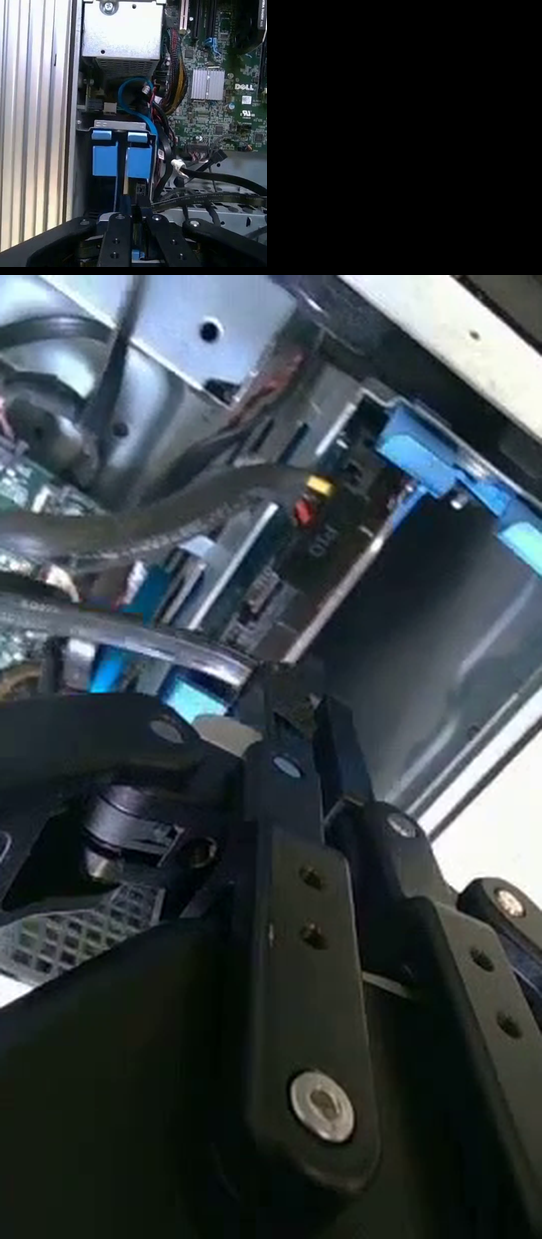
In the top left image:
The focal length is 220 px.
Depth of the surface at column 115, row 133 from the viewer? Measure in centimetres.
19.3 centimetres
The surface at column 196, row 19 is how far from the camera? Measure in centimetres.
30.7 centimetres
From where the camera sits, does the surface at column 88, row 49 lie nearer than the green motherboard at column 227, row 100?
yes
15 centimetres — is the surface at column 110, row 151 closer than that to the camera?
no
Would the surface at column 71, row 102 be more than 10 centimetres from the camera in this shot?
yes
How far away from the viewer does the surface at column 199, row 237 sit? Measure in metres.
0.101 metres
